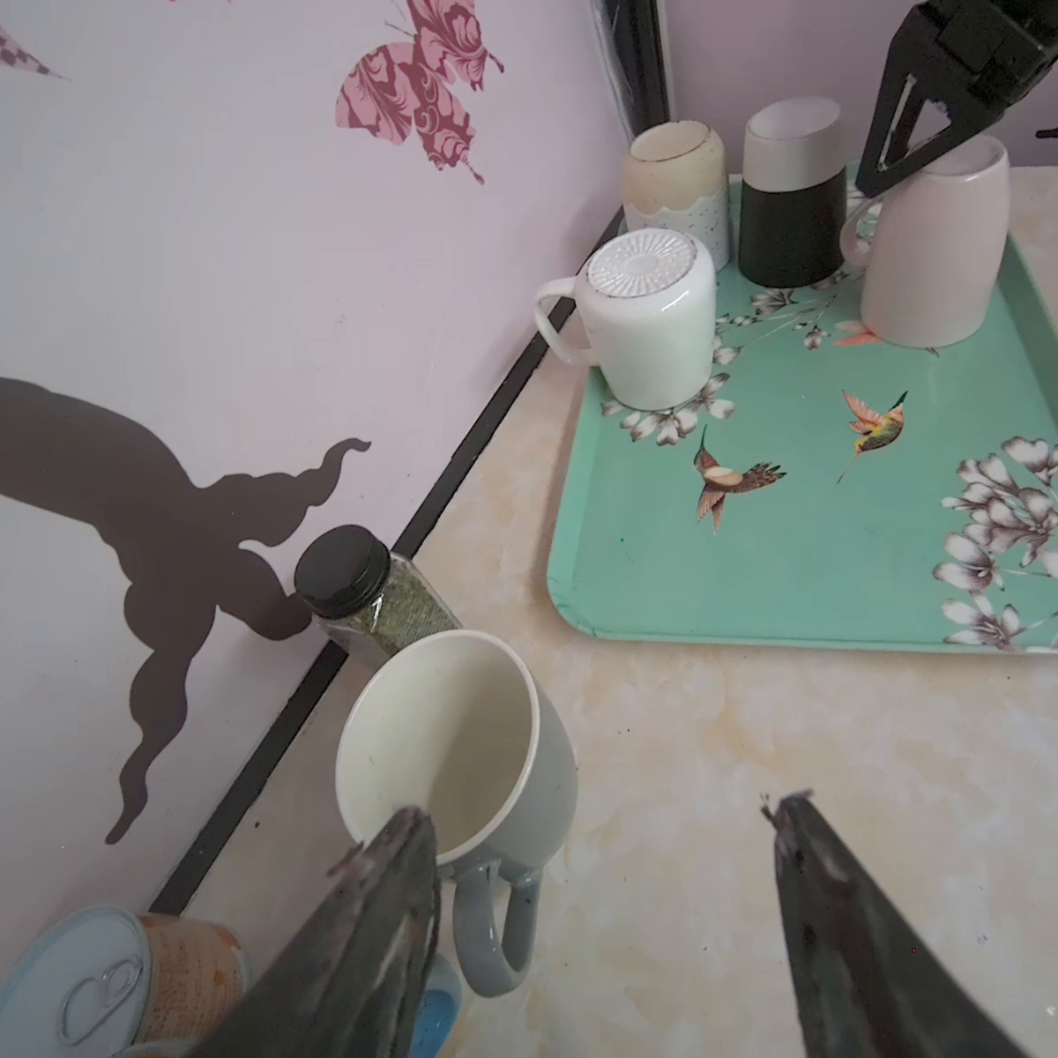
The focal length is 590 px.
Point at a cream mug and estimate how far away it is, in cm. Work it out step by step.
Location: (678, 194)
Edges: (622, 200), (728, 192)
Size in pixels = √((728 - 622)² + (200 - 192)²) = 106 px
Physical size ≈ 8.4 cm
Depth = focal length × physical size / size in pixels = 590 × 8.4 / 106 = 46.8 cm
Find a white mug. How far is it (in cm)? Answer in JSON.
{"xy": [646, 310], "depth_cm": 36.4}
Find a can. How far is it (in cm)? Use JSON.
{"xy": [106, 980], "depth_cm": 23.8}
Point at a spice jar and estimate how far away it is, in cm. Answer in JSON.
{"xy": [371, 595], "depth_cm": 27.6}
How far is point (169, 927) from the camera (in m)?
0.262
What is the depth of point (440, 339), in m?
0.477
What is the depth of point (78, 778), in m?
0.302
